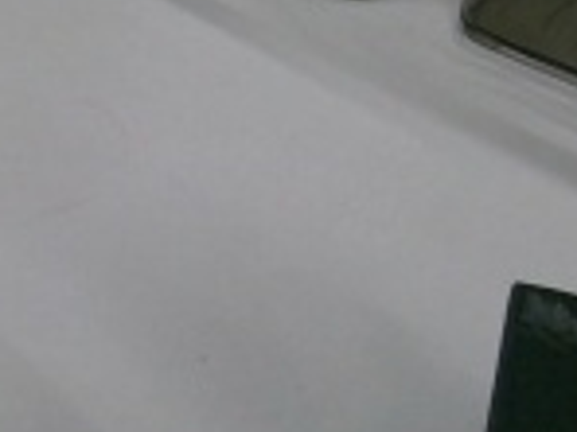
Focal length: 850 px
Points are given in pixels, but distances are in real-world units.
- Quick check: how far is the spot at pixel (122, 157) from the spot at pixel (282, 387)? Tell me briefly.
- They're about 6.9 cm apart.
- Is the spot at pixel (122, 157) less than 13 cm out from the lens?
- No
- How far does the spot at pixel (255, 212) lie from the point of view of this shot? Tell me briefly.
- That's 17.9 cm.
